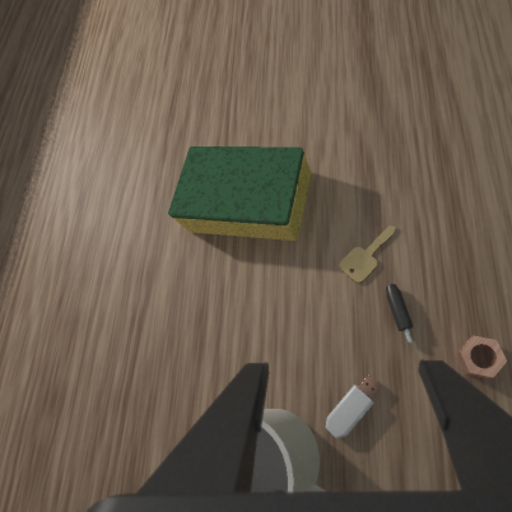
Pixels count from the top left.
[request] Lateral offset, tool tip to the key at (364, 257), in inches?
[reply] Best guess: 1.4 inches right.
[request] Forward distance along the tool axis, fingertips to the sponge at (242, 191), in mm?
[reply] It's 208 millimetres.
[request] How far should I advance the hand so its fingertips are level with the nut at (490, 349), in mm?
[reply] About 104 millimetres, forward only.
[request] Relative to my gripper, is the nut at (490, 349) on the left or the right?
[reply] Right!
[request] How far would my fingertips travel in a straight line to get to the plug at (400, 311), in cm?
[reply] Distance is 15.7 centimetres.
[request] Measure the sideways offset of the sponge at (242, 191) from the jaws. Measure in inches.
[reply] For the sponge at (242, 191): 2.7 inches left.
